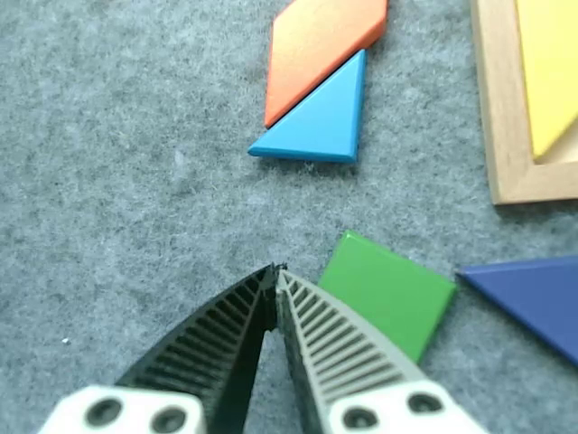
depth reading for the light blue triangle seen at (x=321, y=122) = 0.125 metres
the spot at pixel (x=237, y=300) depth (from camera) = 0.111 metres
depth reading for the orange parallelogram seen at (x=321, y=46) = 0.126 metres
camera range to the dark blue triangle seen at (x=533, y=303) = 0.112 metres
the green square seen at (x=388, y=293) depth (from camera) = 0.119 metres
